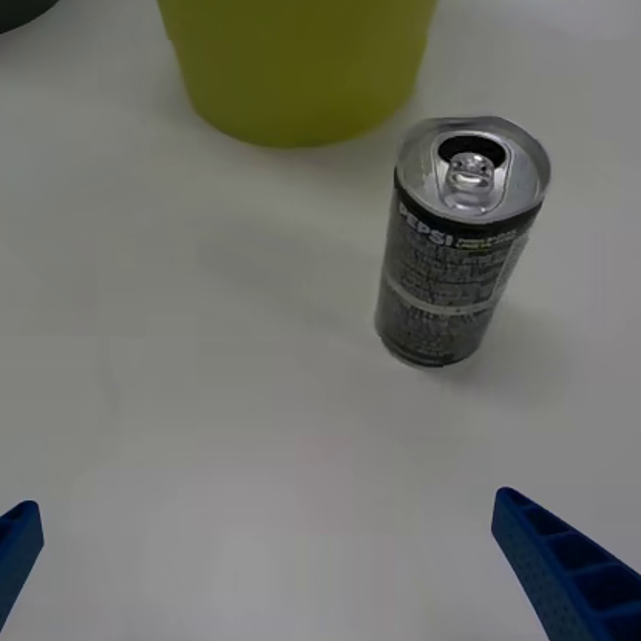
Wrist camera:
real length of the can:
4.2 inches
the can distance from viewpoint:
8.3 inches
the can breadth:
1.9 inches
